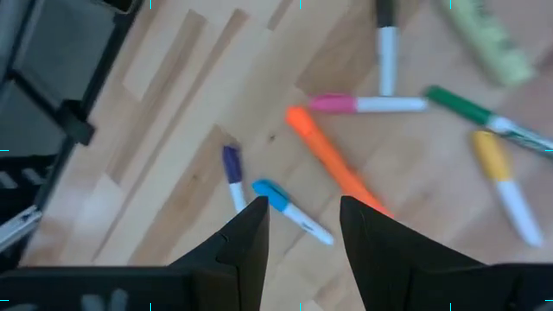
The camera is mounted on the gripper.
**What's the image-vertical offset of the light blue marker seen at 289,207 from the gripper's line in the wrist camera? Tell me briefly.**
Looks like 7.5 cm down.

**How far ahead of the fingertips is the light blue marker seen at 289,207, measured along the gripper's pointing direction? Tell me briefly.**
12.3 cm from the fingertips.

